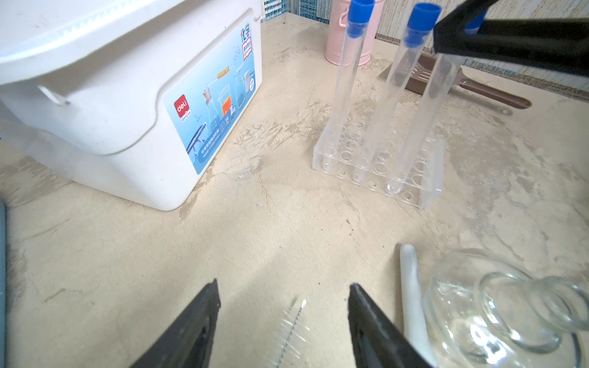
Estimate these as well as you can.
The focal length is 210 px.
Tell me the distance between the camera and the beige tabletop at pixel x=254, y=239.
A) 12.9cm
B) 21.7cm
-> B
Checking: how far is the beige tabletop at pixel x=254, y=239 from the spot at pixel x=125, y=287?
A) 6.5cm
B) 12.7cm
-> B
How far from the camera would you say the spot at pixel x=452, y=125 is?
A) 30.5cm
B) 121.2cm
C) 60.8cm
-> A
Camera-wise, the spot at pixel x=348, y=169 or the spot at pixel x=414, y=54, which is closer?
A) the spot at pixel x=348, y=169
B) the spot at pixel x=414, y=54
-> B
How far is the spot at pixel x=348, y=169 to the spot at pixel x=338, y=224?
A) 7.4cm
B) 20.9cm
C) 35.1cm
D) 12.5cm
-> A
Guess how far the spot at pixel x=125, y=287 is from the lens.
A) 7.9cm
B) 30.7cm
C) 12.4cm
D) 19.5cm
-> D
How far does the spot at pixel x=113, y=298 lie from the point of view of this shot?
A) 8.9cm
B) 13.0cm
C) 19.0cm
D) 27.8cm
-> C
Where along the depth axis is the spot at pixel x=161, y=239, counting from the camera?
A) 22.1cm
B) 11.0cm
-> A
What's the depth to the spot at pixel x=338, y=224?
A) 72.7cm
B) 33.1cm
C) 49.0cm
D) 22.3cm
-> D
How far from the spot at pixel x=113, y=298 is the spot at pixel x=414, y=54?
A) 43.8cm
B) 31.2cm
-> B
